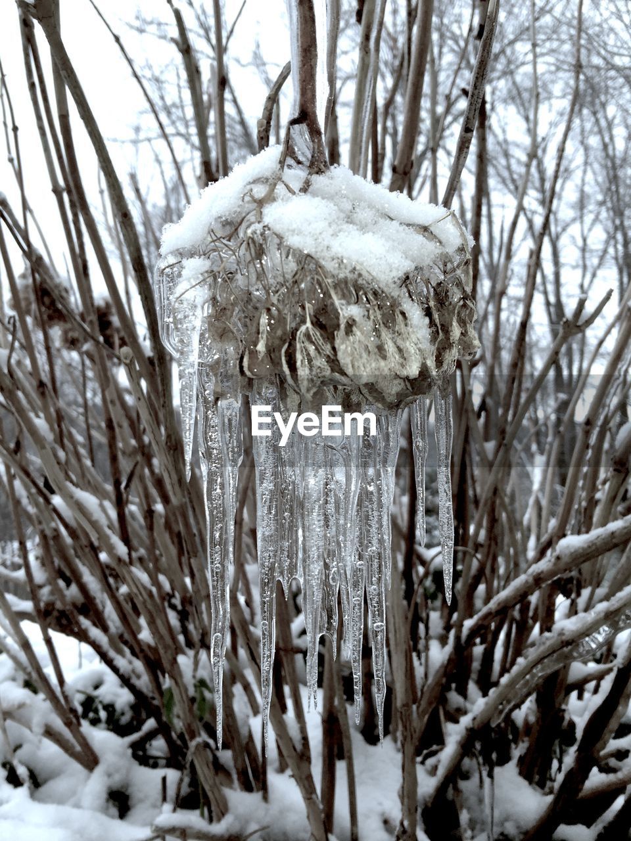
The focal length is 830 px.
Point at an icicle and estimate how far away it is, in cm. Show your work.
Position in the image: (215, 533)
Edges: (209, 368), (219, 745)
Size in the image = √((219 - 209)² + (745 - 368)²) = 377 px
Physical size ≈ 19.4 cm
Depth = focal length × physical size / size in the image = 830 × 19.4 / 377 = 42.7 cm
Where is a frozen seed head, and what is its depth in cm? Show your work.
Position in the image: (321, 284)
Edges: (164, 238), (472, 326)
Size in the image = √((472 - 164)² + (326 - 238)²) = 320 px
Physical size ≈ 12.9 cm
Depth = focal length × physical size / size in the image = 830 × 12.9 / 320 = 33.5 cm
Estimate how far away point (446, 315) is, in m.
0.35
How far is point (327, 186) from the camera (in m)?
0.34
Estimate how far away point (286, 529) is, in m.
0.42
